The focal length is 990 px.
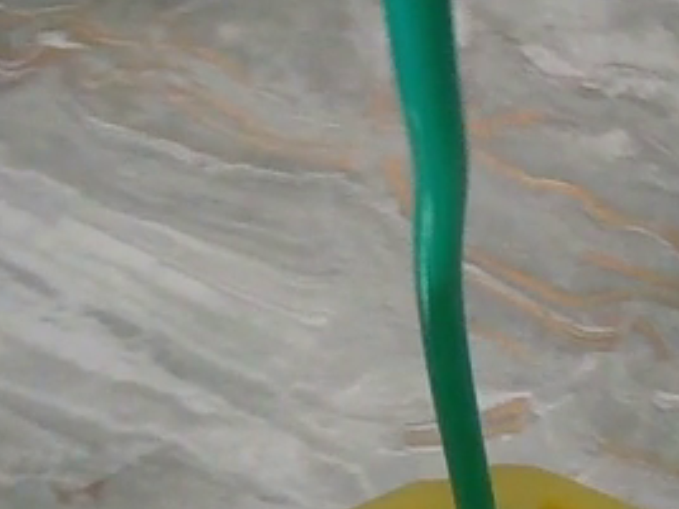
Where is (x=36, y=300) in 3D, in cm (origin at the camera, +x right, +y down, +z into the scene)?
(-6.1, 0.9, 21.1)

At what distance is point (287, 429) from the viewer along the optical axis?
19.1 centimetres

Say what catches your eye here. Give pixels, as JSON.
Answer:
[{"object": "green cable", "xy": [414, 26]}]

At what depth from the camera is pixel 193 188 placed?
0.650 feet

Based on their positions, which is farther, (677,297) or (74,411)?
(74,411)

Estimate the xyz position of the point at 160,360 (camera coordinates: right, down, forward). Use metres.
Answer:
(-0.034, 0.020, 0.201)

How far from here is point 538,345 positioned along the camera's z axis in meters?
0.173

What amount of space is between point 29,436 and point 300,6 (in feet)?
0.335

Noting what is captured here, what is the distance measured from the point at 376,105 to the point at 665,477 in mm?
83

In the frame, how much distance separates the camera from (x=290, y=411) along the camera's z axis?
0.191 m

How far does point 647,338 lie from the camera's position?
0.166 meters

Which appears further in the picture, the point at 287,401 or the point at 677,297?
the point at 287,401

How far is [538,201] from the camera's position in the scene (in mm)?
173

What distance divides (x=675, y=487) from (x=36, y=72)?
0.490 ft

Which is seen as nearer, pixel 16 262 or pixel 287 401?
pixel 287 401

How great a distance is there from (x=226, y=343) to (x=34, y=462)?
0.160ft

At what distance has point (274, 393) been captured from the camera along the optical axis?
19.2 centimetres

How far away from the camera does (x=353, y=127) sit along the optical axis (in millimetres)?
186
